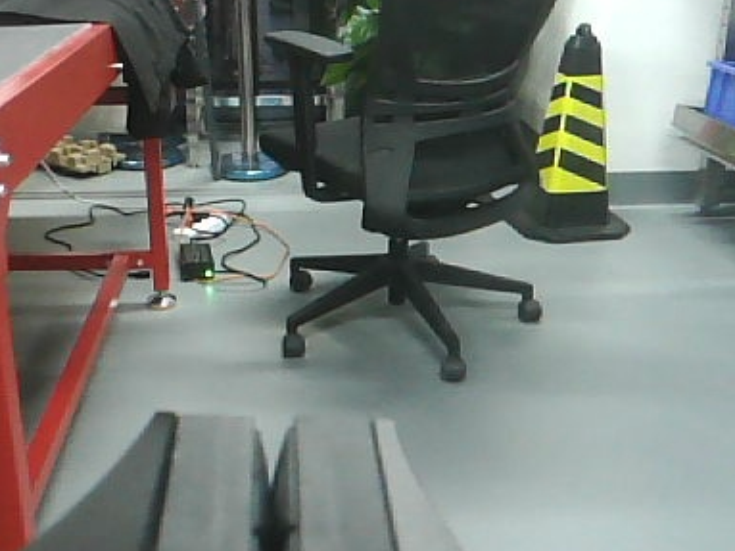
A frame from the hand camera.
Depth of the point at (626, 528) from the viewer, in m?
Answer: 1.60
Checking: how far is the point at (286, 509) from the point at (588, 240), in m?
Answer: 2.90
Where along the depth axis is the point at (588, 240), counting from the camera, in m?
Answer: 2.92
